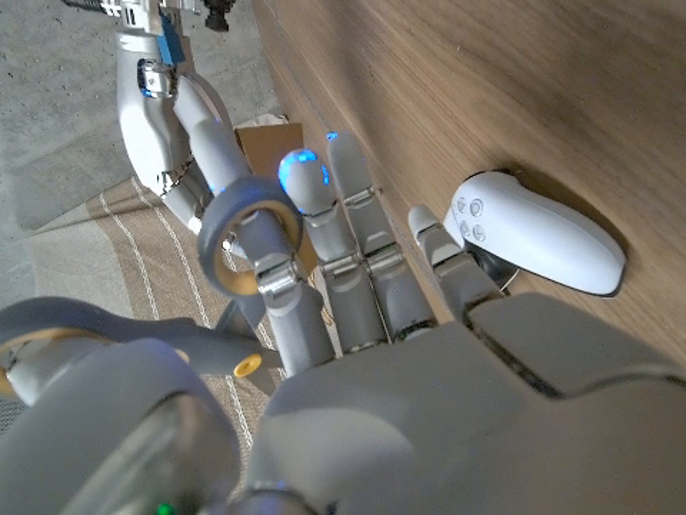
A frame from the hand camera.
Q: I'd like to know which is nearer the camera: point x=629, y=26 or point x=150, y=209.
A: Point x=629, y=26, it seems.
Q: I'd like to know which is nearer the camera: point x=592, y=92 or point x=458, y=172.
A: Point x=592, y=92, it seems.
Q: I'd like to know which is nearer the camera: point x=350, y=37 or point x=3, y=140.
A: Point x=350, y=37, it seems.
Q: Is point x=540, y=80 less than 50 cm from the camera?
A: yes
